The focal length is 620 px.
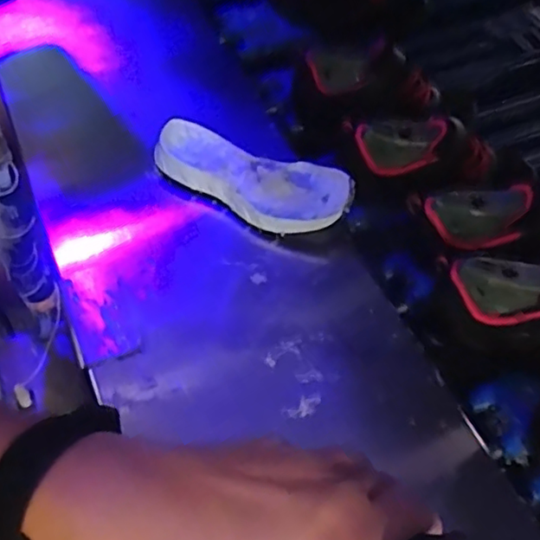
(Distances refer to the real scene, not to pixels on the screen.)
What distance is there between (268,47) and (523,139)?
30.8cm

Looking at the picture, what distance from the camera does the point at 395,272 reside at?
55.9cm

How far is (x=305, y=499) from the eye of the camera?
0.229 metres

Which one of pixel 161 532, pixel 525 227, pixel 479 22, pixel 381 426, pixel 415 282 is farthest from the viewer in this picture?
pixel 479 22

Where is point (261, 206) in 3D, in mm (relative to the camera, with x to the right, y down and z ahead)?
(-7, -55, 540)

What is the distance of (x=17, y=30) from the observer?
0.683 meters

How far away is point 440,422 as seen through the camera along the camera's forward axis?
17.27 inches

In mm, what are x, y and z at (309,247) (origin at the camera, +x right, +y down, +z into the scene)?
(34, -19, 540)

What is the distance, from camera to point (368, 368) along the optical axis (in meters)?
0.465

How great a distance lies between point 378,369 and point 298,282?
0.098 metres

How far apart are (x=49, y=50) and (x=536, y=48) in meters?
0.549

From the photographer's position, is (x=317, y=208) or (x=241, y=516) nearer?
(x=241, y=516)

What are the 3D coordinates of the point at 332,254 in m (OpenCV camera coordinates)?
(0.055, -0.013, 0.546)

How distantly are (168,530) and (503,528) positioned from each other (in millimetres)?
275

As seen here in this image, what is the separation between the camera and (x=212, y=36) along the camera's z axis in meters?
0.738

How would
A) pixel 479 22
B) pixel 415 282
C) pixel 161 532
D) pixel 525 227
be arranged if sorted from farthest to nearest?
1. pixel 479 22
2. pixel 415 282
3. pixel 525 227
4. pixel 161 532

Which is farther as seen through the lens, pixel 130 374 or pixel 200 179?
pixel 200 179

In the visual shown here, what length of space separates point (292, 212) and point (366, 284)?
0.287 feet

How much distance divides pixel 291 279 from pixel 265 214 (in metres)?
0.065

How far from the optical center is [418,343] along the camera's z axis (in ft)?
1.590

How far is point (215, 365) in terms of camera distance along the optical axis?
453mm

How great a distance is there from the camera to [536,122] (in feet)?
2.209

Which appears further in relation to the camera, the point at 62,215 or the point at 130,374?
the point at 62,215
